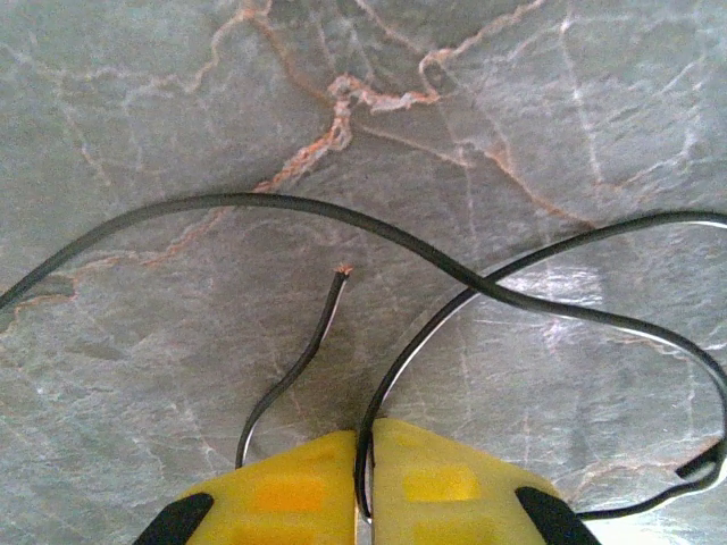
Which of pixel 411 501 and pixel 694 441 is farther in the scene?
pixel 694 441

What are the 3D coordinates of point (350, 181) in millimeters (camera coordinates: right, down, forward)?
(-1, -14, 66)

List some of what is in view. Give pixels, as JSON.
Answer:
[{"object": "black cable", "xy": [273, 201]}]

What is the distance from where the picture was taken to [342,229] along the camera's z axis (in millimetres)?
70

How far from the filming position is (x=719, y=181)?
2.61 inches

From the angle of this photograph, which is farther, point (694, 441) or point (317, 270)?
point (694, 441)

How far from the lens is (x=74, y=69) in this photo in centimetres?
5.9

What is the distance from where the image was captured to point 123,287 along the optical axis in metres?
0.075

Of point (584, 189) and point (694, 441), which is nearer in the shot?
point (584, 189)

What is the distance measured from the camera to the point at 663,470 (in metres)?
0.098

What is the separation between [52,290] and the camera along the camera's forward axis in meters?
0.075

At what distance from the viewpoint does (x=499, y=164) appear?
0.213 feet

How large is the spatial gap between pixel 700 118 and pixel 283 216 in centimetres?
6.1

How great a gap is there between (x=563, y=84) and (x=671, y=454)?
84 millimetres

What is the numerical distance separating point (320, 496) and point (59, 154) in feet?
0.208

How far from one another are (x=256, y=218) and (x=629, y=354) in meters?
0.071

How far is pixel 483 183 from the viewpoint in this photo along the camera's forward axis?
66 millimetres

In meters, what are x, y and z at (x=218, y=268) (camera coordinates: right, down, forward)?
(-0.023, -0.001, 0.073)
